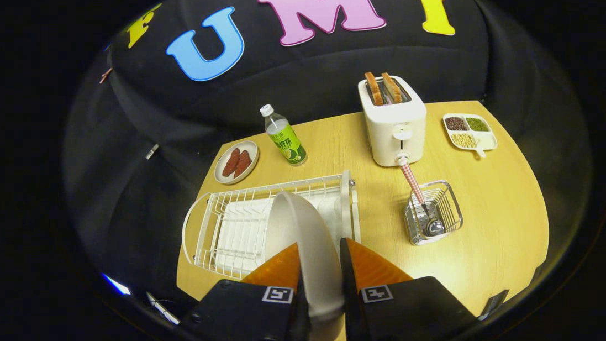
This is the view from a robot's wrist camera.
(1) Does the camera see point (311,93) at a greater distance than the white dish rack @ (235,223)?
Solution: yes
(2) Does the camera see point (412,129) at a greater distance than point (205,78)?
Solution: no
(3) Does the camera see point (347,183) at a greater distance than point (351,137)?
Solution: no
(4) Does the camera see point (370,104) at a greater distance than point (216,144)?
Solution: no
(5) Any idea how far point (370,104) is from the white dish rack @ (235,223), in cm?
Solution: approx 50 centimeters
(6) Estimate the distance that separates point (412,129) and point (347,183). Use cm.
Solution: It's about 17 centimeters.
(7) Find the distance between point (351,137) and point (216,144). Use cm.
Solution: Best guess: 70 centimeters.
